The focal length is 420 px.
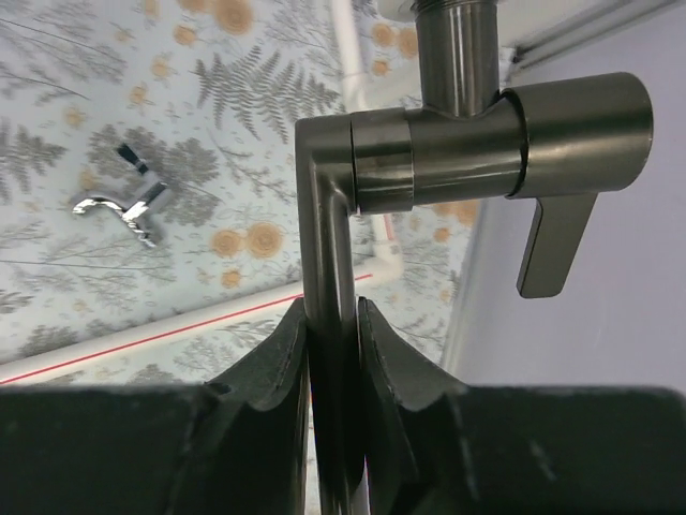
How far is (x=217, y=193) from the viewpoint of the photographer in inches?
17.40

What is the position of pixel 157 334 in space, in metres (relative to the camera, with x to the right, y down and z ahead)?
(-0.184, 0.075, 0.418)

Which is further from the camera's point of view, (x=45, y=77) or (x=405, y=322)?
(x=405, y=322)

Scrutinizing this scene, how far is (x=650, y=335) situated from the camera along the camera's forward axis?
405 mm

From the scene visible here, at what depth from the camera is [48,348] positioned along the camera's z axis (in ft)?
1.29

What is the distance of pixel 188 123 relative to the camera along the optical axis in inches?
16.77

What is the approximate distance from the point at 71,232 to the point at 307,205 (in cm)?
37.4

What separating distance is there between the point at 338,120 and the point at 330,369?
6.7 centimetres

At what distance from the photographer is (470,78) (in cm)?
10.8

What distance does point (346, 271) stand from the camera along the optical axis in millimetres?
115

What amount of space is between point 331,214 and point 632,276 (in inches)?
17.28

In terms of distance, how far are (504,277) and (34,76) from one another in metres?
0.58

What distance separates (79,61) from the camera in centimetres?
38.6

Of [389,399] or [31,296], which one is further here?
[31,296]

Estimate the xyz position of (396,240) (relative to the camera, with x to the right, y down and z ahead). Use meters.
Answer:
(0.065, -0.022, 0.501)

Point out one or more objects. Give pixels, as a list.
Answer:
- dark L-shaped water faucet (472,138)

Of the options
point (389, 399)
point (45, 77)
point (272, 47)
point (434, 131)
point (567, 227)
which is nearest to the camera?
point (389, 399)

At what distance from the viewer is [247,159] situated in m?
0.45
